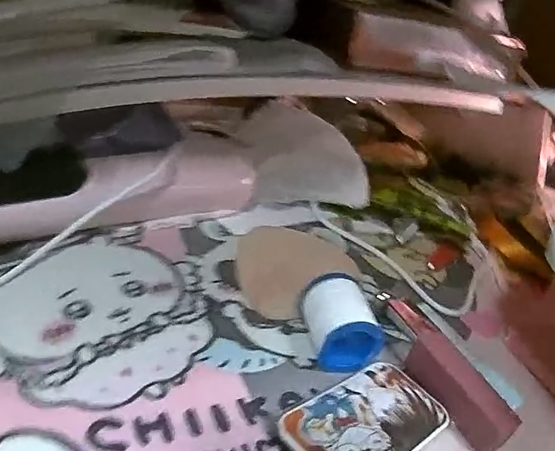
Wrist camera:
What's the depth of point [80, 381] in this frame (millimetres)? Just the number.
160
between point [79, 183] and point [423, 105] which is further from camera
point [423, 105]
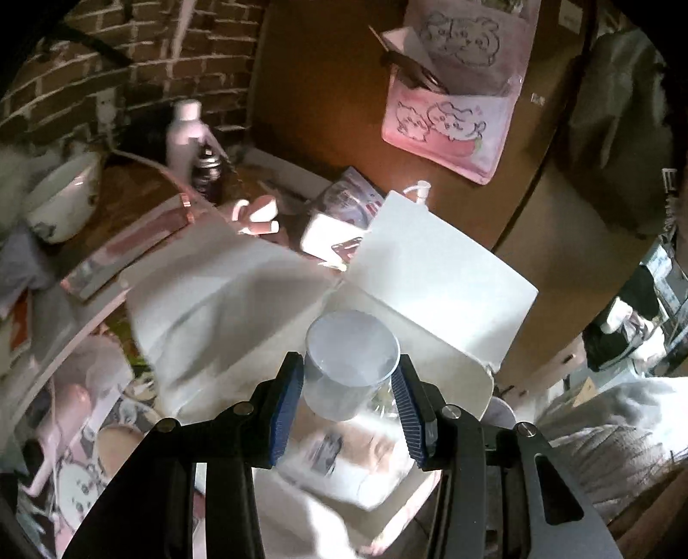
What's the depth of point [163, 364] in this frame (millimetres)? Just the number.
132
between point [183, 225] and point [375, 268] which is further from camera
point [183, 225]
